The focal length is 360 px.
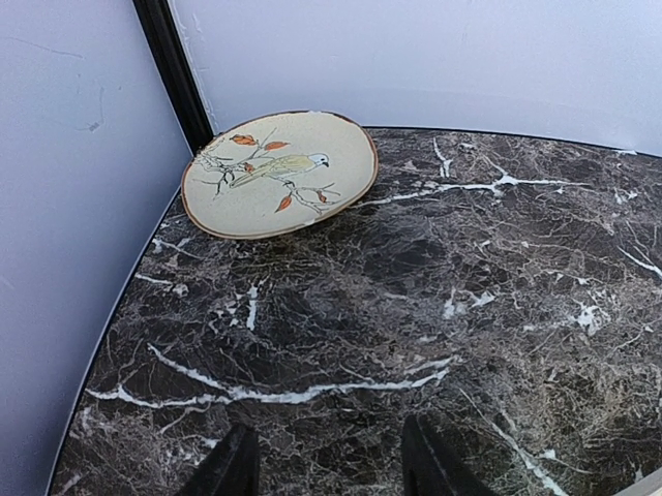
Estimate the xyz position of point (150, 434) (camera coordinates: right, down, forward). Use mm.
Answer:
(-123, 133, 210)

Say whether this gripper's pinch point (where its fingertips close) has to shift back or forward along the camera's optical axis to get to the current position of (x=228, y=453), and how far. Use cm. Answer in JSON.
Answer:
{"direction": "back", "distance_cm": 2.1}

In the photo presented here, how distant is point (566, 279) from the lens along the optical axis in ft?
0.80

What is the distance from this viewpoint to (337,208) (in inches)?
11.42

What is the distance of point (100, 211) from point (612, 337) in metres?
0.48

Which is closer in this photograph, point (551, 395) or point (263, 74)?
point (551, 395)

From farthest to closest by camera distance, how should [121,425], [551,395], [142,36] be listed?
[142,36], [121,425], [551,395]

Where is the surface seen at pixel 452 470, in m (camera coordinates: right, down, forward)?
(0.027, 0.045, 0.060)

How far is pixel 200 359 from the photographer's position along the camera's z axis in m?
0.25

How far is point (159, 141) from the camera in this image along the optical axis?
1.342 ft

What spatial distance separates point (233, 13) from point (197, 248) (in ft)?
0.90

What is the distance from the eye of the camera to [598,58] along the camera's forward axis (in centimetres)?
28.4

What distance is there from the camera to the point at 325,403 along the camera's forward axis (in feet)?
0.71

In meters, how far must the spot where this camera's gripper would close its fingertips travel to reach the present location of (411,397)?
0.14

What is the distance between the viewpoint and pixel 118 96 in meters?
0.32

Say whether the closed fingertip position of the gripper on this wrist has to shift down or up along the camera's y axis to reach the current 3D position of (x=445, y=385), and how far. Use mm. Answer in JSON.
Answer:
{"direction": "down", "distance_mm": 38}

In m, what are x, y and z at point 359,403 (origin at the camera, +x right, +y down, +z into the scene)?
(0.024, 0.099, 0.213)

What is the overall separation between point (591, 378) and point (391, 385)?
0.486 ft

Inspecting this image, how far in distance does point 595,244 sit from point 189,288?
1.205 feet

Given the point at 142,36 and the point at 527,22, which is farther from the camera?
the point at 142,36

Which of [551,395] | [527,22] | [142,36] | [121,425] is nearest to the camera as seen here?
[551,395]

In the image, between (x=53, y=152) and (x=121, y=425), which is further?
(x=53, y=152)

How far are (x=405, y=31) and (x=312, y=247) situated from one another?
0.845 feet

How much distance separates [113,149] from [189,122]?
14.5cm

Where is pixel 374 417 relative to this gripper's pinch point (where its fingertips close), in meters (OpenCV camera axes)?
(0.031, 0.055, 0.115)

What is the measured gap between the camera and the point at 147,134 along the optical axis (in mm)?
382

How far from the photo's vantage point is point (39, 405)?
8.87 inches
